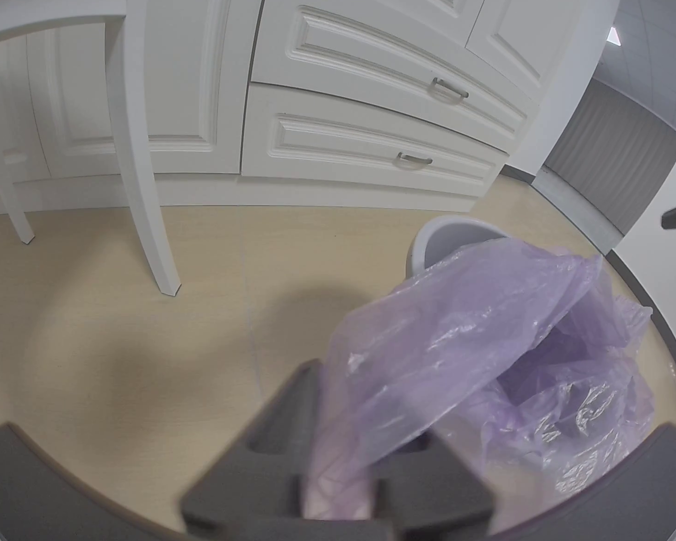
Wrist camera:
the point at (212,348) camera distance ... 30.0 cm
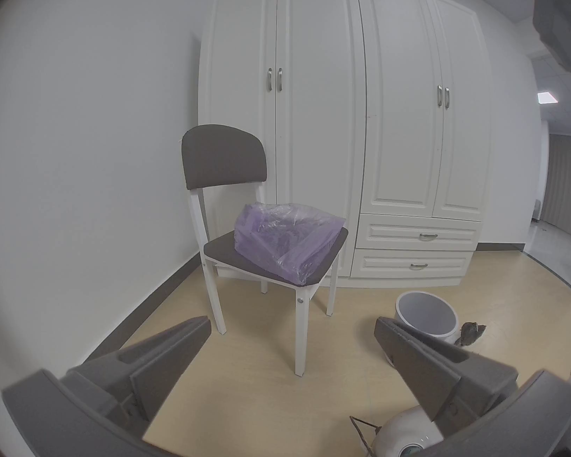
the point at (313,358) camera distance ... 58.9 cm
